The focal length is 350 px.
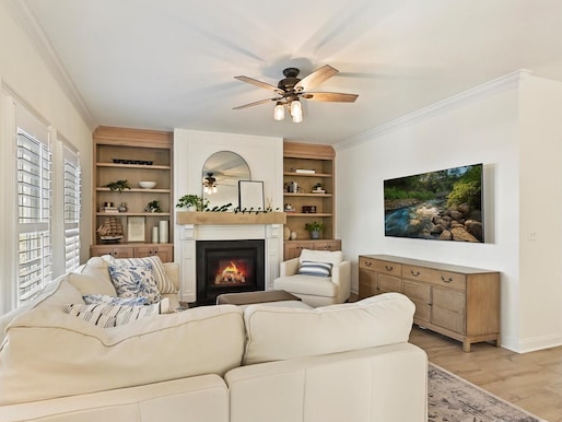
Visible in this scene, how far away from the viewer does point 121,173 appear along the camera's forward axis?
534 cm

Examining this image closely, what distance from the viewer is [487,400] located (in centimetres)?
245

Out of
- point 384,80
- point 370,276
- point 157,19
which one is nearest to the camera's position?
point 157,19

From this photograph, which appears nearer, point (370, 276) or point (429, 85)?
point (429, 85)

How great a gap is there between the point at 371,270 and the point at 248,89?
2808mm

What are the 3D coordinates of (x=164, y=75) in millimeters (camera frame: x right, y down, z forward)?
(-1070, -1231, 3141)

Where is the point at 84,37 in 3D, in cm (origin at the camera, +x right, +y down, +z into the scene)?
(-142, -125, 245)

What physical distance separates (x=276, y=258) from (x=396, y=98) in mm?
2912

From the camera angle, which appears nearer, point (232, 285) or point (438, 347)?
point (438, 347)

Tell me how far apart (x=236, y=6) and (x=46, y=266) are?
232cm

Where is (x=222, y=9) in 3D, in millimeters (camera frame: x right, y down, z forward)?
(-372, -1261, 2193)

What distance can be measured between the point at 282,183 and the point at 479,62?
10.4 feet

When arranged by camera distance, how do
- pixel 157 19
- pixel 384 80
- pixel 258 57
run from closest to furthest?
pixel 157 19 → pixel 258 57 → pixel 384 80

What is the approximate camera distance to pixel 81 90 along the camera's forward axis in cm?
342

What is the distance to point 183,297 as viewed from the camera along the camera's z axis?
16.4 feet

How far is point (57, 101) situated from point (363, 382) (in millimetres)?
3229

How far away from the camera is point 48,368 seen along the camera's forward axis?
937 millimetres

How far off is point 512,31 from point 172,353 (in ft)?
9.81

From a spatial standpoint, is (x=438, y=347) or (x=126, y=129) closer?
(x=438, y=347)

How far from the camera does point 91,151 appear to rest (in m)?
4.71

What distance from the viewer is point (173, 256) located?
5.05 meters

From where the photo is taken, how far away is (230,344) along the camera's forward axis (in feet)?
3.86

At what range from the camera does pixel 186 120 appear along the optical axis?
4.59m
